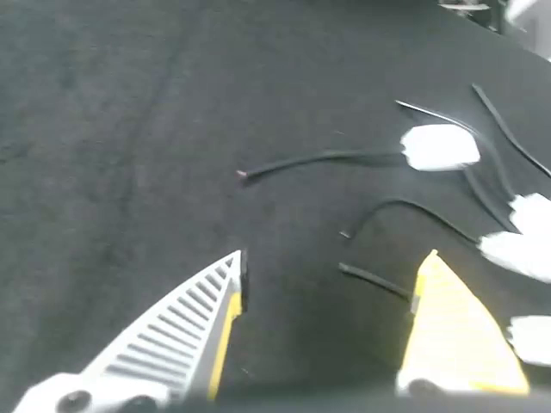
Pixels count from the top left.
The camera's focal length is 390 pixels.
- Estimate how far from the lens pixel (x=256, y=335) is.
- Approx. 0.23 meters
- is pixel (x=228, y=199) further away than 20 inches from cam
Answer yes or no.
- No
